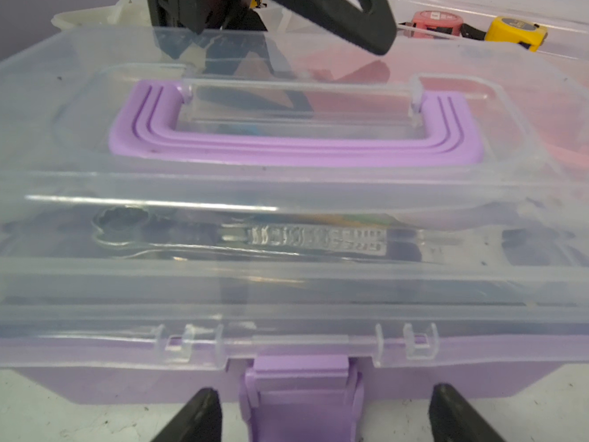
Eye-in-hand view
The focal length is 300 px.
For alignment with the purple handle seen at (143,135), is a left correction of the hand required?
Yes.
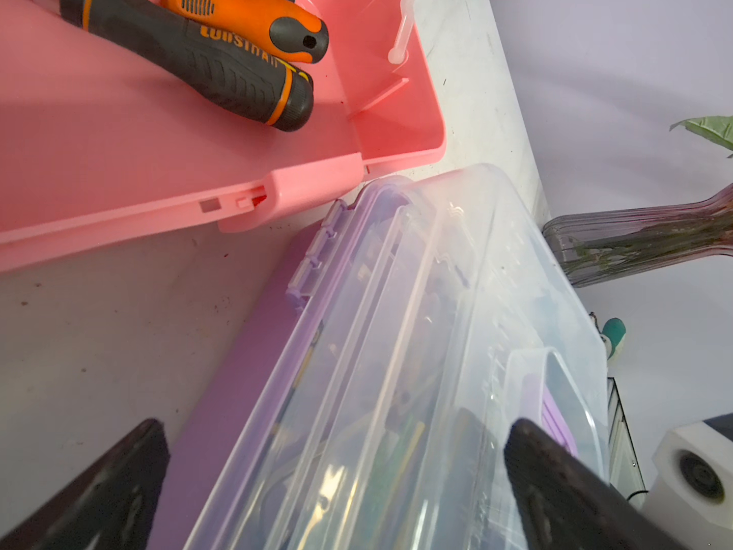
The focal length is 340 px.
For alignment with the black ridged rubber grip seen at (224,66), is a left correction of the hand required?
Yes.
